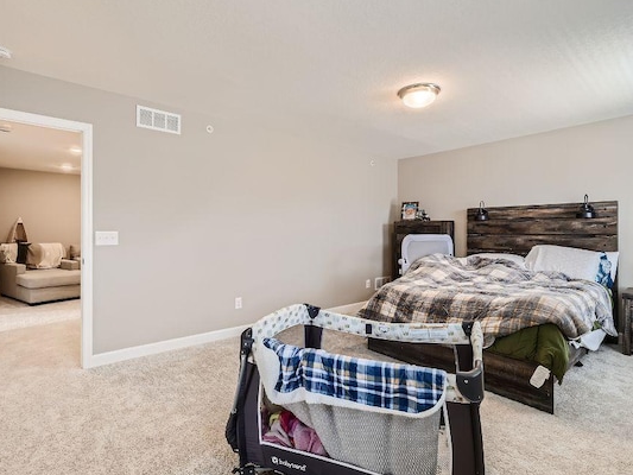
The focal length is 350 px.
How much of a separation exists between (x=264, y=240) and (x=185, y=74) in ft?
6.14

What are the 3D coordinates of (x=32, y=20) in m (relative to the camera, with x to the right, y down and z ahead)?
(-1.60, -1.23, 2.06)

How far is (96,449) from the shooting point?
1.81m

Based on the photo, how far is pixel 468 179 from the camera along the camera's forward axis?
4697 millimetres

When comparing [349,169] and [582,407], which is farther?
[349,169]

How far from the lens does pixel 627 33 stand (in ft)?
6.67

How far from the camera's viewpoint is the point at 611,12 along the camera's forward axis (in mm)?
1850

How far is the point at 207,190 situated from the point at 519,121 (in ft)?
10.9

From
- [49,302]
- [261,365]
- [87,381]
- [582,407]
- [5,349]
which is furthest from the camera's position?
[49,302]

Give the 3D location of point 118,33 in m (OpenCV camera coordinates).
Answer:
(-1.18, -1.22, 2.15)

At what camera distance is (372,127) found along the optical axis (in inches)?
154

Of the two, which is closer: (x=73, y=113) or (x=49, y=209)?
(x=73, y=113)

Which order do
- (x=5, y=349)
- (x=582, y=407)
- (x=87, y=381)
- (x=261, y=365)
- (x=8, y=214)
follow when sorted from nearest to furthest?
1. (x=261, y=365)
2. (x=582, y=407)
3. (x=87, y=381)
4. (x=5, y=349)
5. (x=8, y=214)

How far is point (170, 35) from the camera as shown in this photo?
7.04 ft

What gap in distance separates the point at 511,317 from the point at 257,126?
308 cm

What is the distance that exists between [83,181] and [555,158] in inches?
186

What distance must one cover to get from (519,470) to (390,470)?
0.79m

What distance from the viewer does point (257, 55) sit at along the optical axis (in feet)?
7.79

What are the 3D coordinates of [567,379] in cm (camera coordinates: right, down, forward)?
(189, 107, 257)

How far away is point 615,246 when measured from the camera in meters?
3.45

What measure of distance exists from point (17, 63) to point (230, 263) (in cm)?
226

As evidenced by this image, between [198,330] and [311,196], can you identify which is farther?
[311,196]

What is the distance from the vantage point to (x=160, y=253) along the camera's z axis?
10.8ft
